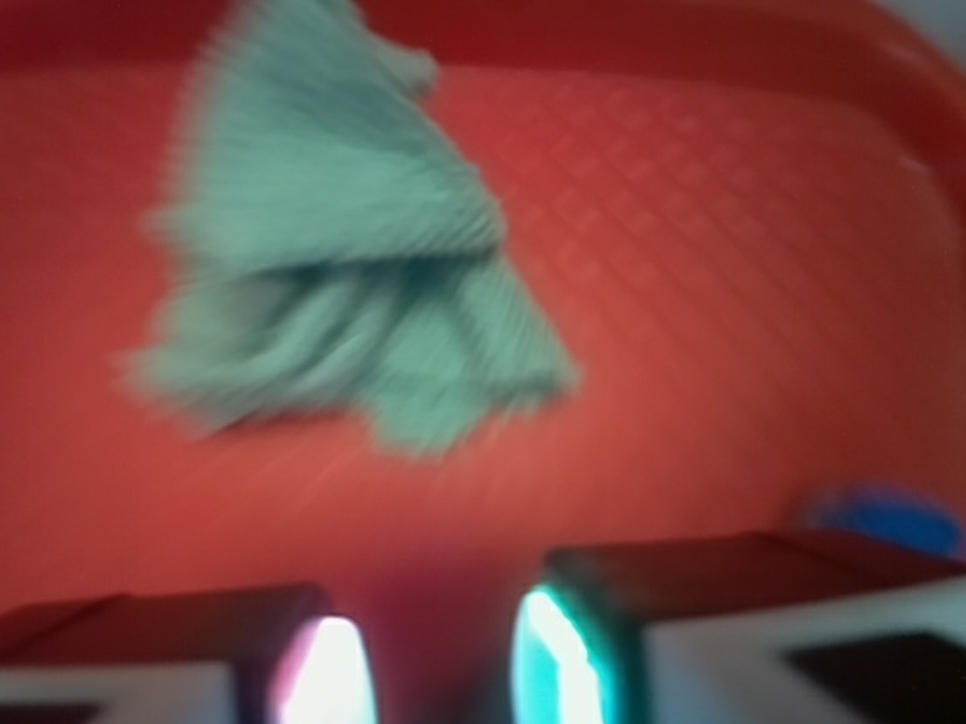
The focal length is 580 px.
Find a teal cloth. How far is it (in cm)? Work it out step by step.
Location: (350, 282)
Endpoints: (351, 408), (394, 46)
Size in pixels = √((394 - 351)² + (408 - 46)²) = 365 px
Real size ≈ 7.3 cm
Distance = focal length · real size / size in pixels = 580 · 7.3 / 365 = 11.6 cm
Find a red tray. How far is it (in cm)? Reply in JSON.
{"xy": [758, 195], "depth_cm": 11.5}
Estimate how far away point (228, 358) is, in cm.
10.7
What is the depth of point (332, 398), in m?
0.11
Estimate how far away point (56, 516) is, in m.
0.10
